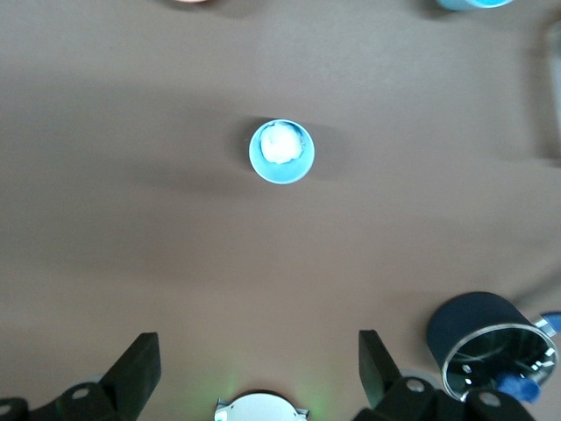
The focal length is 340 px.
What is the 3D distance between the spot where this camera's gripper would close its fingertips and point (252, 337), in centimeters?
47.7

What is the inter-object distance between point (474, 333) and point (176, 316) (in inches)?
18.83

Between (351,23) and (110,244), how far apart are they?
47.5 centimetres

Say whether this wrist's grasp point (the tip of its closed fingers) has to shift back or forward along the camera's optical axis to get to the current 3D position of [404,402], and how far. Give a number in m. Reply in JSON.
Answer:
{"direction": "back", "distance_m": 0.067}

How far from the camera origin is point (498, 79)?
439 mm

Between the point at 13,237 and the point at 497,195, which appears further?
the point at 13,237

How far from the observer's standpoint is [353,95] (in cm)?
44.9

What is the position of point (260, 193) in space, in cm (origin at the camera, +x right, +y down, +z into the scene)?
(-3.2, -2.7, 50.3)

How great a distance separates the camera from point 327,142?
474 millimetres

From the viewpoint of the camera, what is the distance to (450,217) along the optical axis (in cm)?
51.5

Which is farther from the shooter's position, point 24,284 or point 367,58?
point 24,284

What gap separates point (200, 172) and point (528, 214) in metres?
0.50

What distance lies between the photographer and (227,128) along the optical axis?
468mm

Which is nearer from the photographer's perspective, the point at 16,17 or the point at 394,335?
the point at 16,17

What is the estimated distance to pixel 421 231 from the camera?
52.5cm

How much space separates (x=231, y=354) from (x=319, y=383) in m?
0.18

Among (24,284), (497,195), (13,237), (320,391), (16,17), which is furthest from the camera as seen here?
(320,391)

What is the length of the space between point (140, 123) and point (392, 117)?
345 millimetres

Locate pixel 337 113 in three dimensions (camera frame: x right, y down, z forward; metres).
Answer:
(0.075, -0.133, 0.459)

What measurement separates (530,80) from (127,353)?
54.3 centimetres

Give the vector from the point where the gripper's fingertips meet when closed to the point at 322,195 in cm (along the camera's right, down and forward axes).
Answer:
(6.9, -8.5, 34.0)

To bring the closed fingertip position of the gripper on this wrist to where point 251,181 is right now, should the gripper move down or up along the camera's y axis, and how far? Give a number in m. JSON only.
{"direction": "up", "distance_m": 0.105}

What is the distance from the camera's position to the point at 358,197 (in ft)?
1.66

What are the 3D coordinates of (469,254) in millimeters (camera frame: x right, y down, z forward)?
(299, 69, 540)

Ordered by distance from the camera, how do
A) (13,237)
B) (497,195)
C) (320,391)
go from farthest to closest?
(320,391)
(13,237)
(497,195)

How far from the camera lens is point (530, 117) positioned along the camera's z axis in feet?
1.50

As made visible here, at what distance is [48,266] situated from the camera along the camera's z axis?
555 mm
